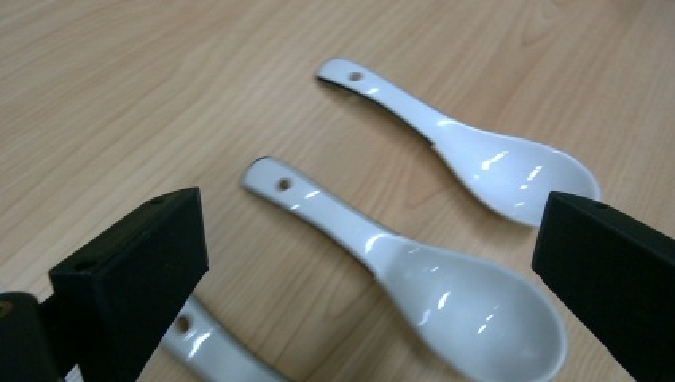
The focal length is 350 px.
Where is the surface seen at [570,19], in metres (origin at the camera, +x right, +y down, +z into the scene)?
(0.144, -0.106, 0.211)

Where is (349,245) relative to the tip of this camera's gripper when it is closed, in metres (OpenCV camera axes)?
(-0.005, 0.013, 0.018)

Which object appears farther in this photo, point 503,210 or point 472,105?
point 472,105

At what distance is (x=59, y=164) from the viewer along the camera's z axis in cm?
14.4

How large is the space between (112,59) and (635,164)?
267 millimetres

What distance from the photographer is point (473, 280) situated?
0.132 m

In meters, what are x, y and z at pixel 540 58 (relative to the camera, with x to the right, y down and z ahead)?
(0.116, -0.076, 0.196)

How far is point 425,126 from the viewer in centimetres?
15.8

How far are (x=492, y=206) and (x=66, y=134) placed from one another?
0.612 feet

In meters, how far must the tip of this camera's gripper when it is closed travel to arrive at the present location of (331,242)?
0.036

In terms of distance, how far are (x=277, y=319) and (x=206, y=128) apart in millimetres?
90

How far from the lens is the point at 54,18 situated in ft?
0.559

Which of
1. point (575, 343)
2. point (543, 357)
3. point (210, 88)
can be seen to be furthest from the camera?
point (210, 88)

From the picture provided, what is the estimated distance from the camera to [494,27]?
201 mm

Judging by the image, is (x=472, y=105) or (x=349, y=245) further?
(x=472, y=105)

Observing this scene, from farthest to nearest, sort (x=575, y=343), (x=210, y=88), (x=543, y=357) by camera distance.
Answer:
(x=210, y=88)
(x=575, y=343)
(x=543, y=357)

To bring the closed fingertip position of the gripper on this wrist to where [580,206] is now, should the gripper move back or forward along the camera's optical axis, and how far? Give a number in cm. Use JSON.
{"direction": "back", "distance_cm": 3.8}

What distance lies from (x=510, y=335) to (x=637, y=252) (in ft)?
0.242

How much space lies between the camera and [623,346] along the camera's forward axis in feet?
0.219

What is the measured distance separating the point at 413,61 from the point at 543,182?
8.9 cm

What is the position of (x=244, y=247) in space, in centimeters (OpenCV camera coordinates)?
(-3.8, 2.3, 14.0)

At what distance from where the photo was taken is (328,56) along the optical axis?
0.180 m

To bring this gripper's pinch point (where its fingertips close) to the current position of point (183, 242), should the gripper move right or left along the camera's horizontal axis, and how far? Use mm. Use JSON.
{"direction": "left", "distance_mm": 44}

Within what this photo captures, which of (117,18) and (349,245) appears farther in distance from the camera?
(117,18)

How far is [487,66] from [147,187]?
182 mm

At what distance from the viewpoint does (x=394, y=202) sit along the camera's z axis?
0.154 m

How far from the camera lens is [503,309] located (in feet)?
0.417
